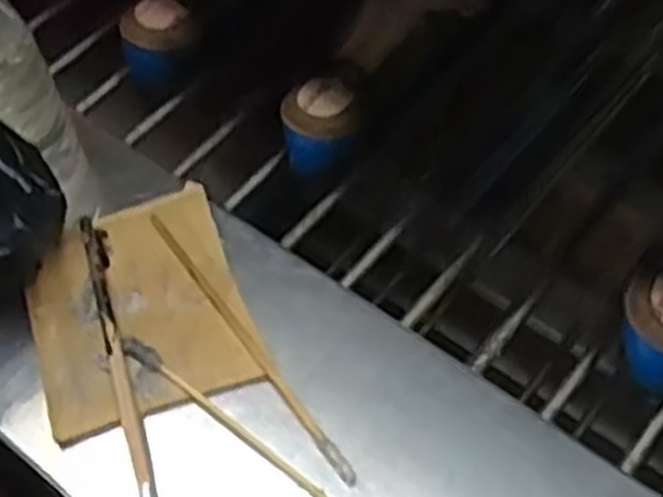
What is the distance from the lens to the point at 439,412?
0.637 meters

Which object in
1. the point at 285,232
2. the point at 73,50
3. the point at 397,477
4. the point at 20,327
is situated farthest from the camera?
the point at 73,50

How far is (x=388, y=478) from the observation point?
0.613 metres

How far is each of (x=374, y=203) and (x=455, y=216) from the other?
5.46 inches

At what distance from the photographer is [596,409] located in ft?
3.155

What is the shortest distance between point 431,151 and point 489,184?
0.102m

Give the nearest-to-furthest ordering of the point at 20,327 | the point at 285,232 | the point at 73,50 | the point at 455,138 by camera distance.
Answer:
the point at 20,327
the point at 285,232
the point at 73,50
the point at 455,138

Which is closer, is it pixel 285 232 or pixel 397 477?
pixel 397 477

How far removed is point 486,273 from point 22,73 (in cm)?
58.2

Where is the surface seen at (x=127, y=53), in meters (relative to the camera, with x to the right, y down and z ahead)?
(-0.188, -0.180, 0.871)

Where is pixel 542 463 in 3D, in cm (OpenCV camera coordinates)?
(13.9, 14.2, 60.9)

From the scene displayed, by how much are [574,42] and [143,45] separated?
20.94 inches

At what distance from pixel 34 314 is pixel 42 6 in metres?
0.428

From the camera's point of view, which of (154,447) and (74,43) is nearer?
(154,447)

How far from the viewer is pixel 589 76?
1127 millimetres

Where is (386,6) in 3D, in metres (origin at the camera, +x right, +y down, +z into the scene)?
(0.049, -0.212, 0.818)

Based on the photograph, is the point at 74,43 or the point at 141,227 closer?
the point at 141,227

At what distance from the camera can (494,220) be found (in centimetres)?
112.7

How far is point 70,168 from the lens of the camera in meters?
0.774

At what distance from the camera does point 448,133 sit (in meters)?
1.102

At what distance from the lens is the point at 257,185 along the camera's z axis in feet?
2.705

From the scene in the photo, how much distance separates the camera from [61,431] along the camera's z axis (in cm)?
64.1

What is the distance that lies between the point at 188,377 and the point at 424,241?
0.531 metres
